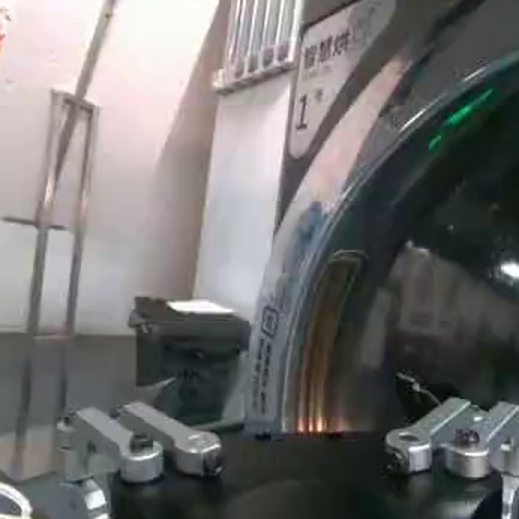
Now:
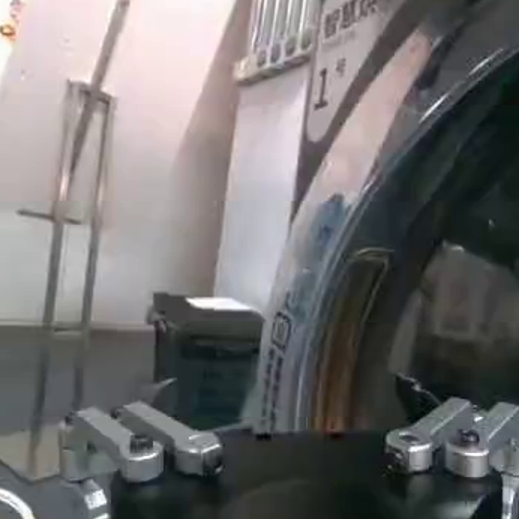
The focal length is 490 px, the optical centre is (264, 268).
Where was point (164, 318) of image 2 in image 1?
[146, 322]
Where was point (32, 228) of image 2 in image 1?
[16, 234]
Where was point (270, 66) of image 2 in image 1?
[248, 77]
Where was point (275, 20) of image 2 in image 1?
[252, 32]
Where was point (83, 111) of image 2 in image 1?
[67, 120]
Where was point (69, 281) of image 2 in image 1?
[53, 286]
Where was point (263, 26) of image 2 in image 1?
[240, 38]
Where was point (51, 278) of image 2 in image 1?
[36, 282]
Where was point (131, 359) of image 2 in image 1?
[112, 362]
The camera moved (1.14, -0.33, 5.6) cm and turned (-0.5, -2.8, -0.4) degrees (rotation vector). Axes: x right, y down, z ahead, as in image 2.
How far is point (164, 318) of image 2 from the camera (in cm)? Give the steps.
In image 1: (146, 322)
Lens distortion: small
Corrected for the turn = (146, 322) rotated by (0.5, 2.8, 0.4) degrees = (171, 316)
Parallax in x = 171 - 164 = 7 px, too small to triangulate
Depth ≈ 164.6 cm
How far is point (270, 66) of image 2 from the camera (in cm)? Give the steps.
In image 1: (248, 77)
Lens distortion: small
Corrected for the turn = (248, 77) rotated by (0.5, 2.8, 0.4) degrees = (273, 72)
Parallax in y = 72 - 66 = 6 px, too small to triangulate
Depth ≈ 185.8 cm
